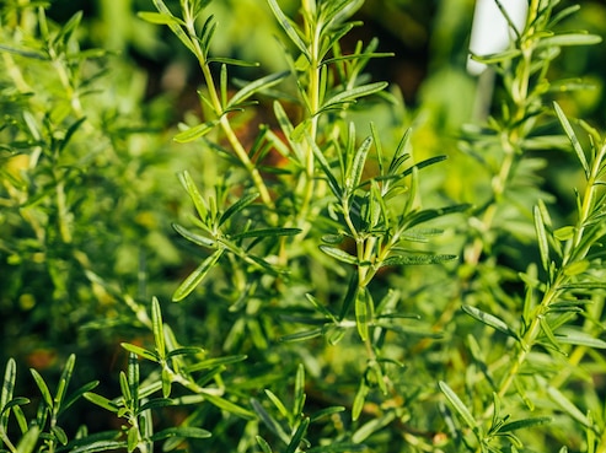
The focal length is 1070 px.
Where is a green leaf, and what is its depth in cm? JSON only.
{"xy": [572, 138], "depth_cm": 35.3}
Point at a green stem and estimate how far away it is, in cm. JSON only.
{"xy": [224, 114], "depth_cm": 37.2}
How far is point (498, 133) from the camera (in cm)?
45.2
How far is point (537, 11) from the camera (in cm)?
38.5
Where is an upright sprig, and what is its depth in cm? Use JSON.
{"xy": [590, 225], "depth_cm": 39.0}
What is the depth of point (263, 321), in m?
0.449
